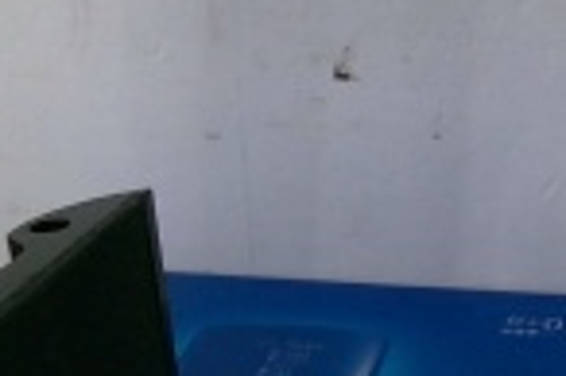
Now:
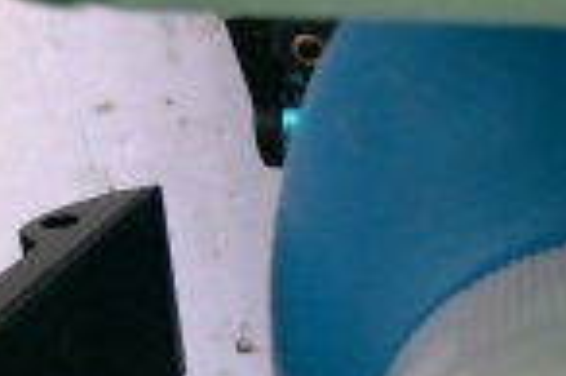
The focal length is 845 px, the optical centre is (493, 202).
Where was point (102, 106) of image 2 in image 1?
out of view
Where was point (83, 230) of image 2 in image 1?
on the gripper
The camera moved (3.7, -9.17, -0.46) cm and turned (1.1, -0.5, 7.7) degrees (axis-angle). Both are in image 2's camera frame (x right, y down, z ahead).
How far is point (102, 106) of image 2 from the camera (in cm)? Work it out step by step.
Match in image 1: out of view, so can't triangulate
Depth ≈ 29.9 cm
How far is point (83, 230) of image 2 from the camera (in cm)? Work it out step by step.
Match in image 1: it moves with the camera, so can't triangulate
Depth ≈ 8.7 cm
